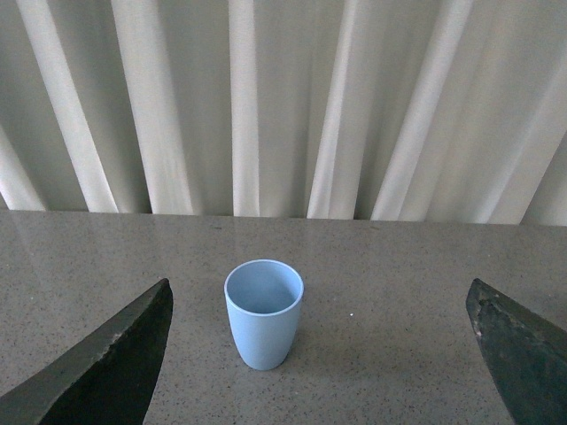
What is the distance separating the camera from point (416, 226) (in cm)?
63.6

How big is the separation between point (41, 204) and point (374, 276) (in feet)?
2.019

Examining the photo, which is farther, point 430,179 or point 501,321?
point 430,179

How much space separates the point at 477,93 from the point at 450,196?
0.189m

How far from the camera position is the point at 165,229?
24.17 inches

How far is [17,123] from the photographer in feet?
1.901

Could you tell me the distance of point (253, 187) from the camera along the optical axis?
1.996ft

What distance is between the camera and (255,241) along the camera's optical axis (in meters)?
0.589

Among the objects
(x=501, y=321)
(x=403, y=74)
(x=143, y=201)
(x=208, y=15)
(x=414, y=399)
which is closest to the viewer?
(x=501, y=321)

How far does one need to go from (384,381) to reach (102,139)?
534mm

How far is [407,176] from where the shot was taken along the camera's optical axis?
592 millimetres

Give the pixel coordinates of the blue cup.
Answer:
(263, 314)

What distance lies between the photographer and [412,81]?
52.5 centimetres

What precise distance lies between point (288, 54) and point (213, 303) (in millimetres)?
360

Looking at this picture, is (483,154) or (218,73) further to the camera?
(483,154)

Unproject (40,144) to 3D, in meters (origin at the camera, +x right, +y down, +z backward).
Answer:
(-0.424, -0.128, -0.612)

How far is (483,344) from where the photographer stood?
0.091 metres

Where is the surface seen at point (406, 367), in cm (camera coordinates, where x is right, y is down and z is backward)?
(13.7, 16.6, -38.9)
